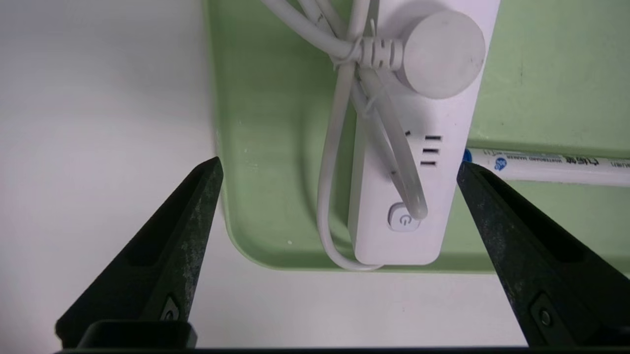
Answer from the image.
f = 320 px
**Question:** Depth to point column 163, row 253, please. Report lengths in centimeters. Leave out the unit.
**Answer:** 7.6

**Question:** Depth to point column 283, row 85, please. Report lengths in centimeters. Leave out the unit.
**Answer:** 16.6

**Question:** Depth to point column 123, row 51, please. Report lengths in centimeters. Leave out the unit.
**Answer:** 16.0

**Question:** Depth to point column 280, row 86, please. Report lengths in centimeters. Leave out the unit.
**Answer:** 16.6

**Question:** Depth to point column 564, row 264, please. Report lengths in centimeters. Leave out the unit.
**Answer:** 7.3

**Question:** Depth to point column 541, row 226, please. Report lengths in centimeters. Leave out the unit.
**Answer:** 8.5

